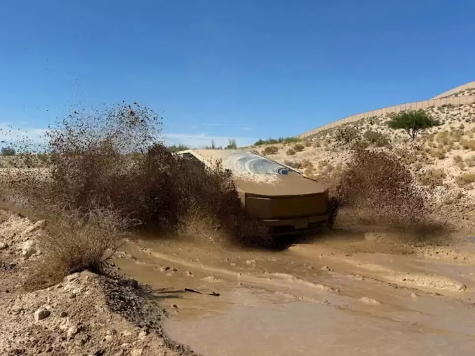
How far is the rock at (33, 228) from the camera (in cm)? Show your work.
Edge pixels: (20, 235), (44, 221)
True size ≈ 45.8 cm
Size in pixels = √((44 - 20)² + (235 - 221)²) = 28 px
Focal length ≈ 480 px
Distance from the camera = focal length × true size / size in pixels = 480 × 45.8 / 28 = 785.1 cm
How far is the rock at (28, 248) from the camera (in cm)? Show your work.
Edge pixels: (28, 239), (28, 257)
True size ≈ 25.7 cm
Size in pixels = 257 - 239 = 18 px
Distance from the camera = focal length × true size / size in pixels = 480 × 25.7 / 18 = 685.3 cm
